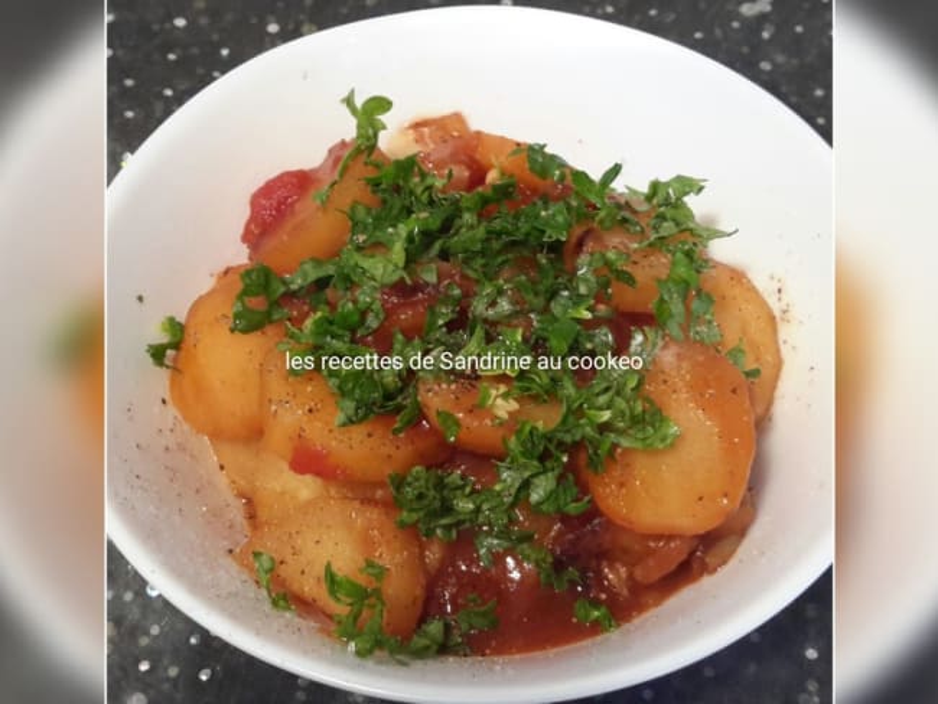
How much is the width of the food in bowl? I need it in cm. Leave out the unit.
13.8

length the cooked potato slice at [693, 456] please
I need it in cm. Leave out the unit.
4.2

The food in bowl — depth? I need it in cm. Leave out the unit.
31.7

